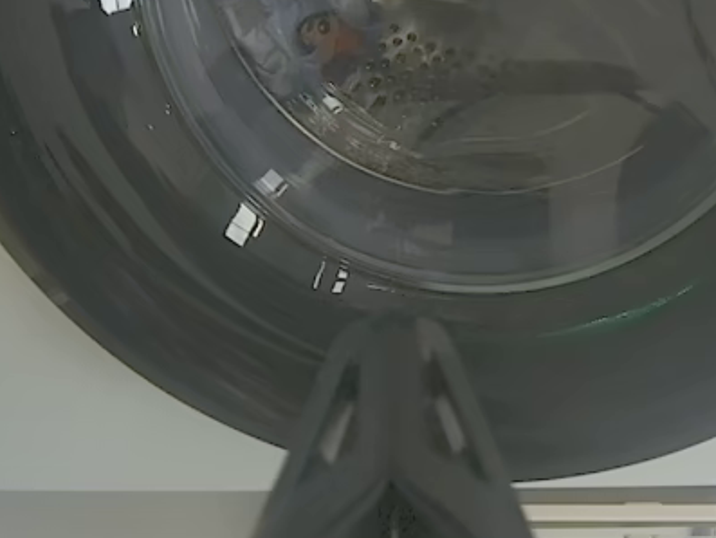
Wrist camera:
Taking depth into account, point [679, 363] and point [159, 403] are 12 inches apart.
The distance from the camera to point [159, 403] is 21 inches.
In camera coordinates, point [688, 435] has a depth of 16 inches.
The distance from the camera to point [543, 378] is 17 inches.
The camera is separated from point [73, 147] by 16 inches.
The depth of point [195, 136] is 17 inches.
